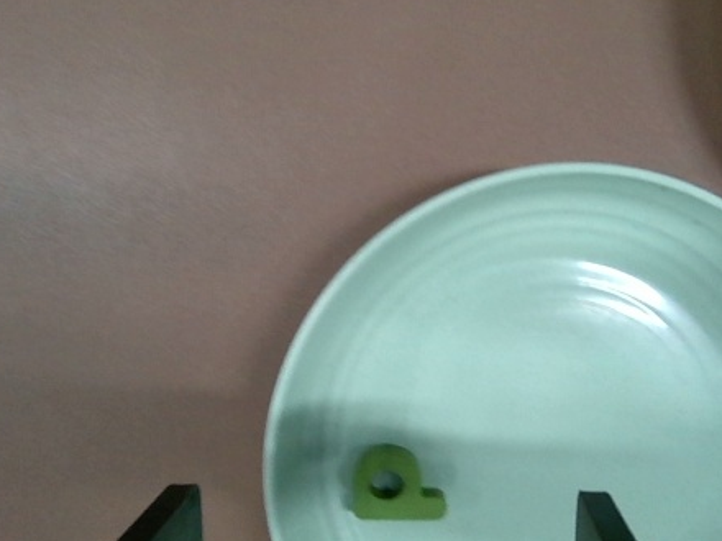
(1) Depth to the green plate near x=640, y=340, please. Measure in inches.
Solution: Roughly 8 inches.
(2) Estimate the camera's range to the green letter near x=391, y=482. Measure in inches.
Solution: Roughly 9 inches.
(3) How far off is the green letter near x=391, y=482 from the spot at x=253, y=322, in inches?
Solution: Roughly 3 inches.
(4) How far is the spot at x=286, y=271 from where the picture was taken, in inches?
Solution: Roughly 9 inches.
